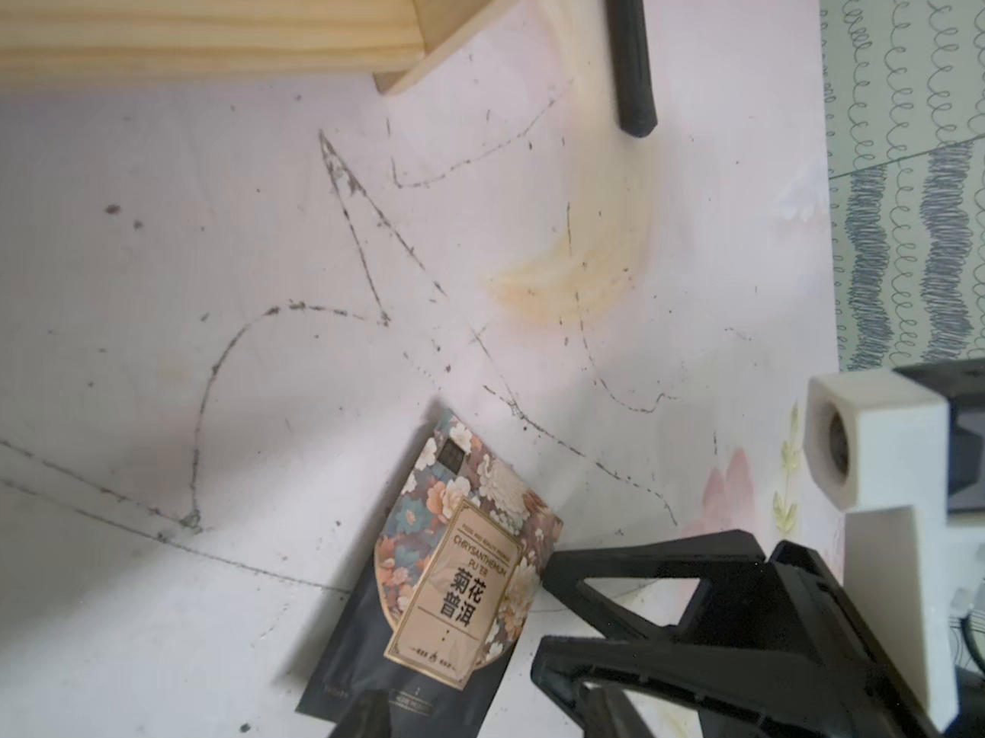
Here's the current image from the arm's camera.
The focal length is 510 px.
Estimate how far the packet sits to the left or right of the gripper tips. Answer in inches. left: 0.7
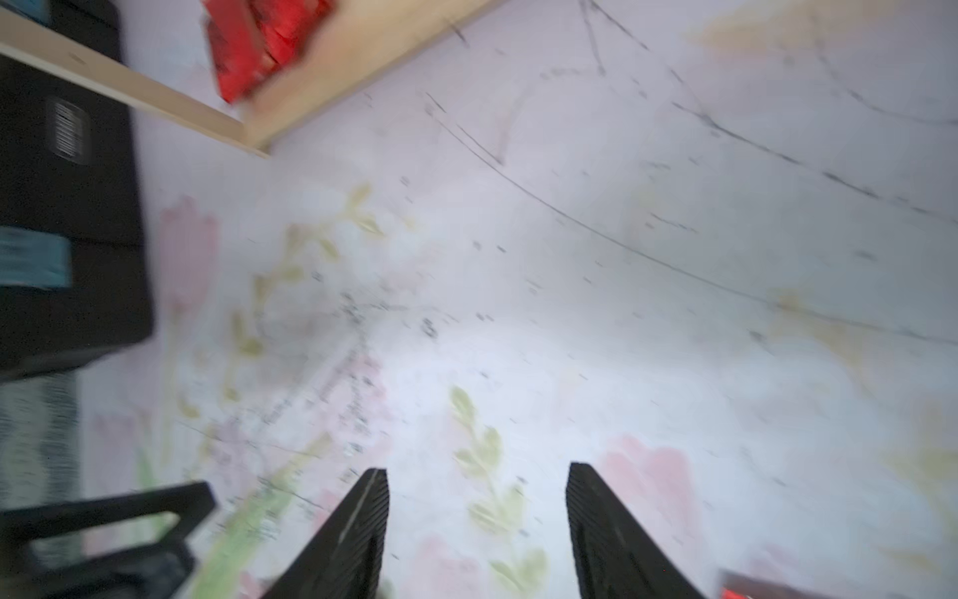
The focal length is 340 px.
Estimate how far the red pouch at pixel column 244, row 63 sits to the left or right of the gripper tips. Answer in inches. left: 6.8
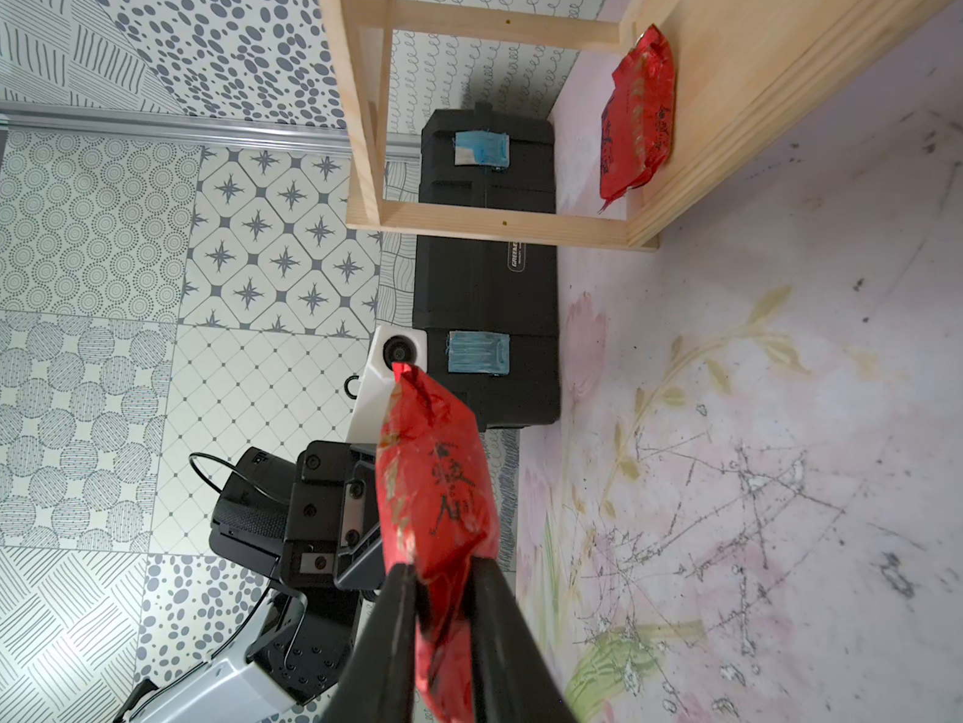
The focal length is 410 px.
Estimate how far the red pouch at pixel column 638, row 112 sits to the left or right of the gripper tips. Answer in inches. right: 4.8
